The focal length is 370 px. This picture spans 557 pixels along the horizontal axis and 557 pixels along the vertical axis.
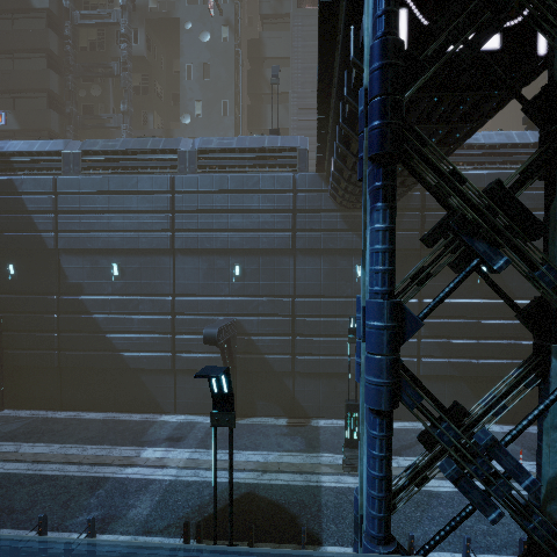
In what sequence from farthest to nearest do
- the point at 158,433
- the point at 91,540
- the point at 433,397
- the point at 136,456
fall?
the point at 158,433 > the point at 136,456 > the point at 91,540 > the point at 433,397

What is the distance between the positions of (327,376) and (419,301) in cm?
577

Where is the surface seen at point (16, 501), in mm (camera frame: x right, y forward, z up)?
(-8048, 11480, -6903)

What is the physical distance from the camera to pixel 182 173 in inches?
743

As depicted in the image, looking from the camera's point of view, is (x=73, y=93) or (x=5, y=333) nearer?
(x=5, y=333)

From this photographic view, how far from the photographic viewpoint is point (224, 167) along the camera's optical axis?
18.9m

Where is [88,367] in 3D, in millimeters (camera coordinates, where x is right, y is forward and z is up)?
(-9574, 18960, -4529)

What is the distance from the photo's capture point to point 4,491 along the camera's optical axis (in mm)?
12054

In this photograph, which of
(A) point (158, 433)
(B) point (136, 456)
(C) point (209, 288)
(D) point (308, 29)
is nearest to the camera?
(B) point (136, 456)

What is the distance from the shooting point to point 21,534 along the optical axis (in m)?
10.0

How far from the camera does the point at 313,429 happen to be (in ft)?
54.7

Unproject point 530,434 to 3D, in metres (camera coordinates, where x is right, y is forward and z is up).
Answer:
(11.28, 16.00, -6.99)

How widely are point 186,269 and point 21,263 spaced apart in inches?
339

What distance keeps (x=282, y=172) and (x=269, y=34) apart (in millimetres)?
20745

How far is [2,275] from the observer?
19.6 m

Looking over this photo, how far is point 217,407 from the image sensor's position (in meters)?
5.81

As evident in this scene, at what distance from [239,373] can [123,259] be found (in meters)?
8.16

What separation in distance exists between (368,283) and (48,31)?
118 feet

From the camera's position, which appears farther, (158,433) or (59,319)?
(59,319)

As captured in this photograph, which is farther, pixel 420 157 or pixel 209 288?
pixel 209 288

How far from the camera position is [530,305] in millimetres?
5230

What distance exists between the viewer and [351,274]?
1786 cm

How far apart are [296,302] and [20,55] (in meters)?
30.2
